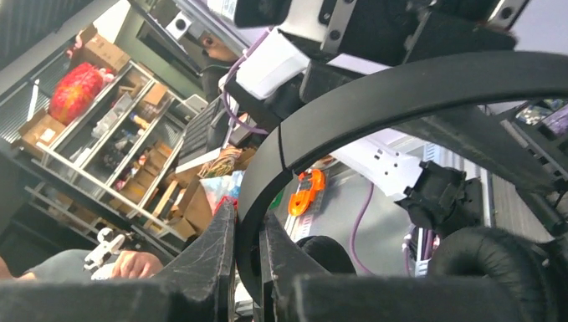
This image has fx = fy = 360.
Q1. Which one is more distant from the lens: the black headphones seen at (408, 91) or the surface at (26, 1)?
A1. The surface at (26, 1).

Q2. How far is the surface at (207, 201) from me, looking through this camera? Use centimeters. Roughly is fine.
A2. 355 centimetres.

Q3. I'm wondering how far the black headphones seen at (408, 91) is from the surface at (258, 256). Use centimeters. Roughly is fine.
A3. 7 centimetres.

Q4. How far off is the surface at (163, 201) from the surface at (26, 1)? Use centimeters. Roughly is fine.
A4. 228 centimetres.

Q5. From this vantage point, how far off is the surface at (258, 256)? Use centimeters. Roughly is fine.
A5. 13 centimetres.

